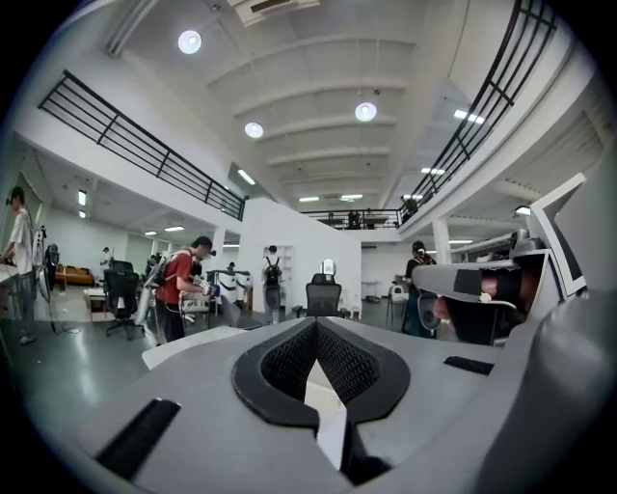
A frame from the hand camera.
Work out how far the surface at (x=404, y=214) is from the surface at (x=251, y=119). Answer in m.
6.28 m
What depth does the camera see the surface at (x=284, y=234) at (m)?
4.06 m
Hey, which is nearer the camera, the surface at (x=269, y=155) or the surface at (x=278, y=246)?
the surface at (x=278, y=246)
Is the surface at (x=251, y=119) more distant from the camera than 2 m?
yep
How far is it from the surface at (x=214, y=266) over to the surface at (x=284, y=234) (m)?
2.12 m
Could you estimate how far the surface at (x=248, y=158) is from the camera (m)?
4.52 m
